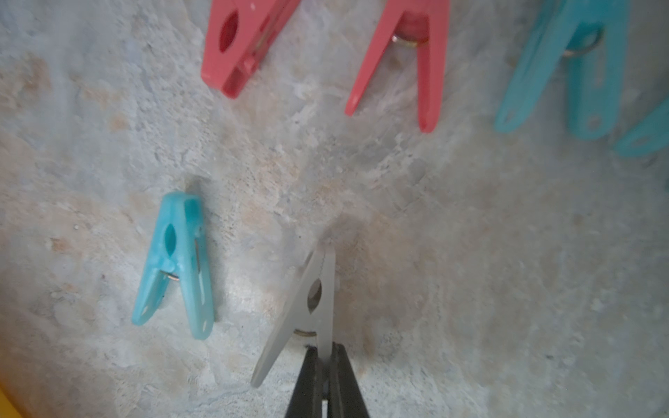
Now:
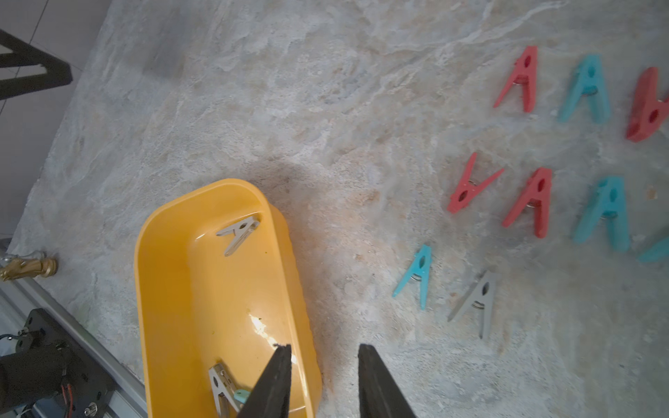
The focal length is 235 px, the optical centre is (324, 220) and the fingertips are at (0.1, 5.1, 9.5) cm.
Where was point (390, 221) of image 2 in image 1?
[97, 141]
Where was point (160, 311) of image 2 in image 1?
out of view
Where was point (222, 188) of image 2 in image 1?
out of view
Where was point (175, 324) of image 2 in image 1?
out of view
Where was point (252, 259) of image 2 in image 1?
out of view
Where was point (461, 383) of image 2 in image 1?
out of view
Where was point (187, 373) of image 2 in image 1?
out of view
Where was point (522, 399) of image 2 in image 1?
out of view
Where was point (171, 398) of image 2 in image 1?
out of view
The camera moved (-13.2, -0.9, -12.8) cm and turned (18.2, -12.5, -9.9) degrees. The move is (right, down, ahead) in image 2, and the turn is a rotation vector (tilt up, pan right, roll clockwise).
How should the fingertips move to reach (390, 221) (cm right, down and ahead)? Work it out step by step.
In image 1: (97, 141)
Lens distortion: small
Corrected for the turn = (97, 141) rotated by (-18.2, 12.5, 9.9) degrees = (197, 198)
Shift in x = 197 - 390 = -193 px
Pixels from centre = 197 - 324 = -127 px
Depth = (focal length · move right - pixels from centre · move ahead) / shift = (235 · (-13.2) - (-127) · (-12.8)) / (-193) = (-3102 - 1625.6) / (-193) = -4727.6 / (-193) = 24.5 cm
Right of the camera = (x - centre x) · depth / focal length = (390 - 324) · 24.5 / 235 = 6.9 cm
Down from the camera = (y - centre y) · depth / focal length = (221 - 220) · 24.5 / 235 = 0.1 cm
Offset = (right, down, depth) - fingertips = (6.9, 0.1, 24.5) - (0.1, 5.1, 9.5) = (6.8, -5.0, 15.0) cm
Between the fingers? no
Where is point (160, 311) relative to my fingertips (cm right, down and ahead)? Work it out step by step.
In image 1: out of view, so can't triangulate
Estimated depth ≈ 25.2 cm
Right of the camera ≈ -17.6 cm
Down from the camera ≈ 9.1 cm
Offset = (right, down, depth) - fingertips = (-17.6, 9.1, 25.2) - (0.1, 5.1, 9.5) = (-17.7, 4.0, 15.7) cm
Between the fingers? no
